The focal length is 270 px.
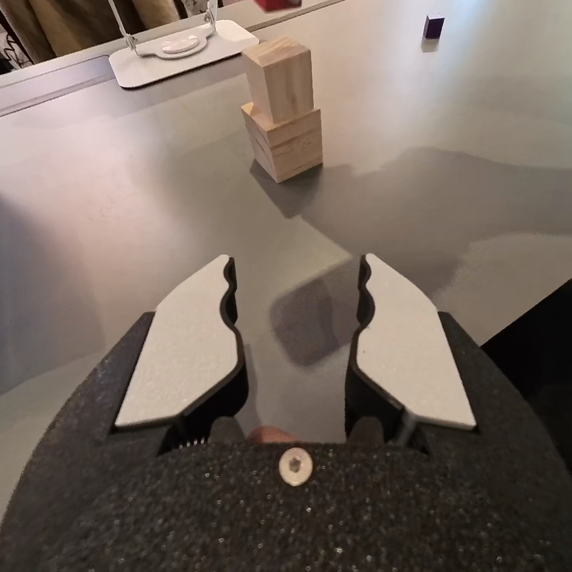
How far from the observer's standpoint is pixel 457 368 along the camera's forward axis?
0.07 m

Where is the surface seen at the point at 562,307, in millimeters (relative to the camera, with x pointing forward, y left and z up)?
(283, -303, -23)

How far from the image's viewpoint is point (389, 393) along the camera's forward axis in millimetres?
65

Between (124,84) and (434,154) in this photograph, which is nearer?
(434,154)

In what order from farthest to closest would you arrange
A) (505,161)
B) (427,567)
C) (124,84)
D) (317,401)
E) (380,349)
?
(124,84) → (505,161) → (317,401) → (380,349) → (427,567)

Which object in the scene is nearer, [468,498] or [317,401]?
[468,498]

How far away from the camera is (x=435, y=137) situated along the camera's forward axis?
0.26 metres

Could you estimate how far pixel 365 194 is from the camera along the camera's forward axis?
0.23m

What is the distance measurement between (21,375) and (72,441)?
0.607 ft

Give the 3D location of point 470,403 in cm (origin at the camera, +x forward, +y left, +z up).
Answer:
(6.2, -4.3, -2.7)

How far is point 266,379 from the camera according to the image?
0.542 feet

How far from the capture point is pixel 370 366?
0.235ft

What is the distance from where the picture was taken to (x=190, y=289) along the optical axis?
0.334ft

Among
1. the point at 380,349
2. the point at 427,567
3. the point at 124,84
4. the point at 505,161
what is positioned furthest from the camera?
the point at 124,84

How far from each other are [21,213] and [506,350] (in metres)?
0.51

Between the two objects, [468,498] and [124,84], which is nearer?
[468,498]

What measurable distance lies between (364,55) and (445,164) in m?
0.25

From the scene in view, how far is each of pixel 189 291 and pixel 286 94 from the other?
0.18m

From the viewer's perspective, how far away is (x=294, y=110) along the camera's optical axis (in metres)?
0.21

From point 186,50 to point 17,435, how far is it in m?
0.52

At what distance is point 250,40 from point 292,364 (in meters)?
0.52

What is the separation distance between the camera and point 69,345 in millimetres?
197

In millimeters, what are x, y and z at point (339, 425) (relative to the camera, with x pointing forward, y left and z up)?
(147, -29, -74)
